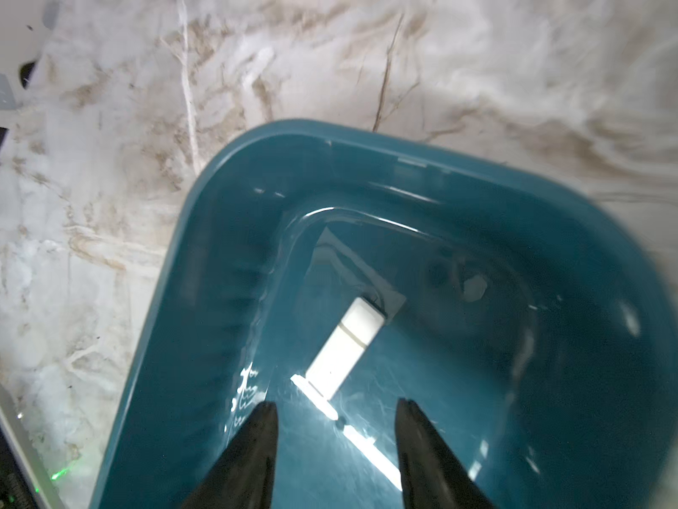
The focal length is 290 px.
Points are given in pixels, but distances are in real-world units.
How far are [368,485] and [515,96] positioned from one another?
0.638ft

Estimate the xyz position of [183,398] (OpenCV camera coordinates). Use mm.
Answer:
(-76, 66, 140)

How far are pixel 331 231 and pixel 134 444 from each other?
0.129 m

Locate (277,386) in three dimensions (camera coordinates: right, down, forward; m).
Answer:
(-0.036, 0.071, 0.165)

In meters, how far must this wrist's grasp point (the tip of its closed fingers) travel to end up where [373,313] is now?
0.057

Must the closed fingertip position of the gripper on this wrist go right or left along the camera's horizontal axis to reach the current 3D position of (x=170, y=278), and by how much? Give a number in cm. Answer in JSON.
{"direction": "left", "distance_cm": 6.9}

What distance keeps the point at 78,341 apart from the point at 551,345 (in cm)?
32.3

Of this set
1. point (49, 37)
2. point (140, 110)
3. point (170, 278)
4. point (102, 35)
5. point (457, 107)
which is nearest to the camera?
point (170, 278)

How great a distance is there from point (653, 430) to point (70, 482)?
0.352 meters

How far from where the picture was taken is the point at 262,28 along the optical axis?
0.189 meters

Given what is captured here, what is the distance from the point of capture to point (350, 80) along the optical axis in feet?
0.545

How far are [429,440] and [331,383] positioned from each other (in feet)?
0.269

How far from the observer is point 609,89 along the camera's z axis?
12.5cm

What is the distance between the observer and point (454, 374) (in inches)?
5.35

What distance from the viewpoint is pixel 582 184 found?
127 mm

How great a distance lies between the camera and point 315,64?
17.4cm

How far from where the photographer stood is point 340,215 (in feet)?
0.520

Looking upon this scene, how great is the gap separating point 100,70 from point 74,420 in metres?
0.272

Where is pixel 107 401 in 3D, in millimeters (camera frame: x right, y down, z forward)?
(-177, 104, 216)

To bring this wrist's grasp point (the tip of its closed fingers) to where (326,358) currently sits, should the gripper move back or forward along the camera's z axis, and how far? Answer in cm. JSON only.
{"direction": "forward", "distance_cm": 5.5}

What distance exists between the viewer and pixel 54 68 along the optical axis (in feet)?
0.872

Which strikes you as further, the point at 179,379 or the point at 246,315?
the point at 246,315

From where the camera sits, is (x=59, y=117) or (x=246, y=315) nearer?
(x=246, y=315)

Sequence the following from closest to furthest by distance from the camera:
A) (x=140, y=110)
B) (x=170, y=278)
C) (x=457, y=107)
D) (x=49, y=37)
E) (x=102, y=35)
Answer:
(x=170, y=278) → (x=457, y=107) → (x=140, y=110) → (x=102, y=35) → (x=49, y=37)

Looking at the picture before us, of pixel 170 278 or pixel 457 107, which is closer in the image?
pixel 170 278

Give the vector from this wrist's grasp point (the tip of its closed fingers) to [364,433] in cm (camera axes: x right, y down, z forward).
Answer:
(1.3, 3.6, 5.2)

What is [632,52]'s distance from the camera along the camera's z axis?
0.124m
